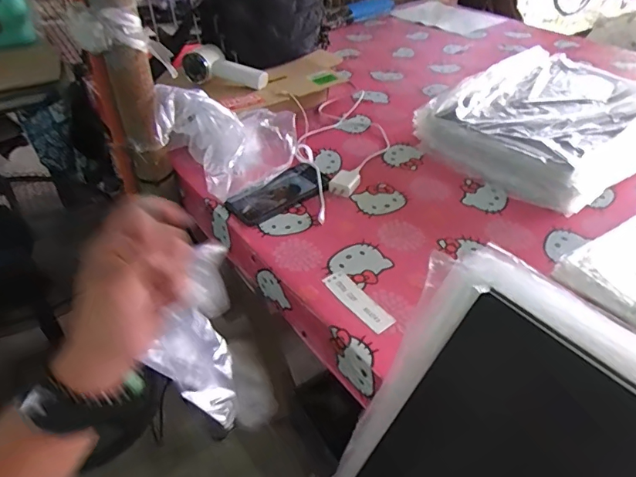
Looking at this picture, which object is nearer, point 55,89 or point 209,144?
point 209,144

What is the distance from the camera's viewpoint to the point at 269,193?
736 mm

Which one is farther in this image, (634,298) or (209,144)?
(209,144)

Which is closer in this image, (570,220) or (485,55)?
(570,220)

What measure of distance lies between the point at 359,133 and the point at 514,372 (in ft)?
1.981

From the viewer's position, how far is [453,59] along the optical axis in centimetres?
124.1

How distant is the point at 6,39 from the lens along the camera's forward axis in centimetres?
166.4

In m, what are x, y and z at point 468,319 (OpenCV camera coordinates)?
(0.125, 0.067, 0.387)

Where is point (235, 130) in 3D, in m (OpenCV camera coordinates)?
(-0.131, -0.171, 0.744)

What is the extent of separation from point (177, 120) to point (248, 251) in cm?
25.3

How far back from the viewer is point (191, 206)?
0.792m

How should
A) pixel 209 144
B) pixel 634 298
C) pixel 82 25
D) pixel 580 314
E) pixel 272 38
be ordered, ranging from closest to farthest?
pixel 580 314 → pixel 634 298 → pixel 82 25 → pixel 209 144 → pixel 272 38

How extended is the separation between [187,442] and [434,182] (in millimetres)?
958

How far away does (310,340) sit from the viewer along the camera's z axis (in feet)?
2.054

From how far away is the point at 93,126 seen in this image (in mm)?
1112

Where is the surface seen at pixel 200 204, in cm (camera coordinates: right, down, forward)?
(-19.1, -5.4, 75.9)

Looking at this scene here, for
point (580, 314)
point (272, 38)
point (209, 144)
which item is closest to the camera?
point (580, 314)

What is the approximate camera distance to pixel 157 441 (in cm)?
123.2

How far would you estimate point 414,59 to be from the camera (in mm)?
1231

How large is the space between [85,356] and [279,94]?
660mm

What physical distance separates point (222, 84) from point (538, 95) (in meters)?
0.586

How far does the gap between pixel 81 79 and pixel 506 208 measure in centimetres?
103.2

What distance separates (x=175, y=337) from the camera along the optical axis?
48.4cm
